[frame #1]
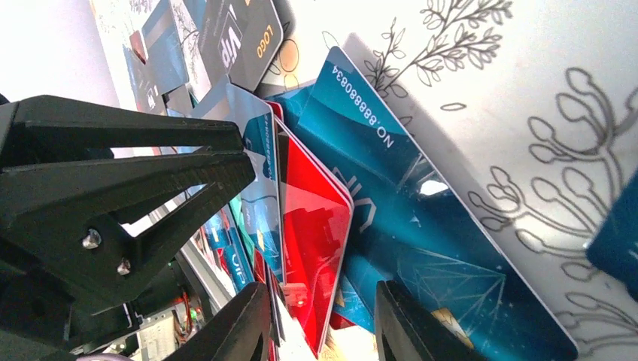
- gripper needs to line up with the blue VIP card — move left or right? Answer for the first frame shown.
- right
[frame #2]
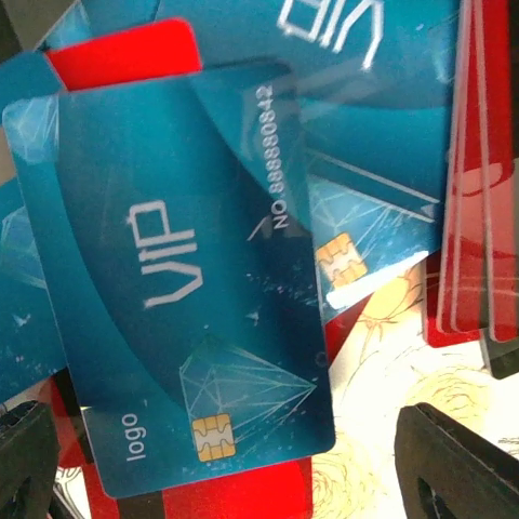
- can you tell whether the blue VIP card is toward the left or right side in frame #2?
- left
